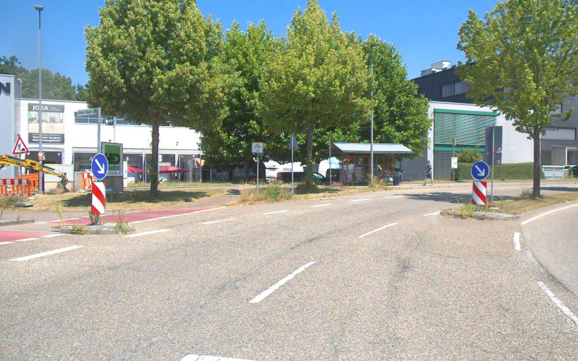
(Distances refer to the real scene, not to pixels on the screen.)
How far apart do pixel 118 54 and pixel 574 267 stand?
683 inches

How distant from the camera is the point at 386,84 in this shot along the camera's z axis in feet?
124

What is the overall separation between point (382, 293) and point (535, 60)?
1775 centimetres

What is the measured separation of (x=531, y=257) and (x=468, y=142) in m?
40.5

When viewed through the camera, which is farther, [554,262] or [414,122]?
[414,122]

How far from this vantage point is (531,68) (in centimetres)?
2073

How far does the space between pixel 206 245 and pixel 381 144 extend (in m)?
26.4

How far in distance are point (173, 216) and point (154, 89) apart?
24.0ft

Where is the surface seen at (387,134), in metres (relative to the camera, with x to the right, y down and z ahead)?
(7.09, -3.19, 36.22)

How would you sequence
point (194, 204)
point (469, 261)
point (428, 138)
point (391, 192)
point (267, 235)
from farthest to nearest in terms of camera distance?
point (428, 138)
point (391, 192)
point (194, 204)
point (267, 235)
point (469, 261)

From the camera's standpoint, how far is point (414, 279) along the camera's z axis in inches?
289

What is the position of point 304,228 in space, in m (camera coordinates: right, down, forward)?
(0.41, 1.18, 13.08)

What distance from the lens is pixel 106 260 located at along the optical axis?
8.28m

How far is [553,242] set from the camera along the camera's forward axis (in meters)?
11.5

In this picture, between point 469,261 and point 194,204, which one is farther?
point 194,204

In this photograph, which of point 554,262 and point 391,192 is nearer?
point 554,262

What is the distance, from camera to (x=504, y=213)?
16.1 meters

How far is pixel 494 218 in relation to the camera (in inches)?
619

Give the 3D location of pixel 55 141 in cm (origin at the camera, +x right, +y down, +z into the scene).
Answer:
(-2539, -401, 5523)

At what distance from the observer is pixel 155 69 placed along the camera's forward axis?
2045 cm

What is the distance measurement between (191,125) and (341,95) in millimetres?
6960

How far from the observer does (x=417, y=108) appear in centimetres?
3817

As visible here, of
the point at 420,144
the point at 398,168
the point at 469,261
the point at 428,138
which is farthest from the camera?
the point at 428,138
